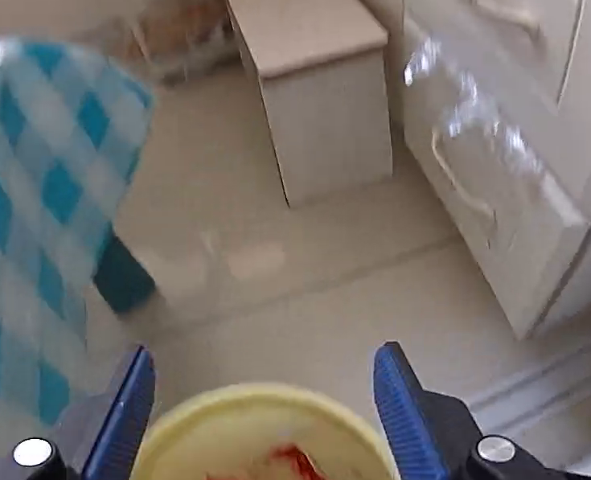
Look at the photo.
Q1. Is the point at column 78, row 200 further away from the camera than the point at column 31, row 116?
A1. Yes.

Q2. Is the point at column 571, row 38 further away from the camera than the point at column 568, row 276?
A2. No.

Q3. Is the point at column 360, row 64 further away from the camera than the point at column 553, row 59?
A3. Yes.

Q4. What's the z-distance of the point at column 552, row 357 from the camera (cm)?
A4. 57.9 centimeters.

Q5. What's the spatial distance between the point at column 78, row 200 and the point at column 571, row 38 (cm)?
A5. 49.1 centimeters.

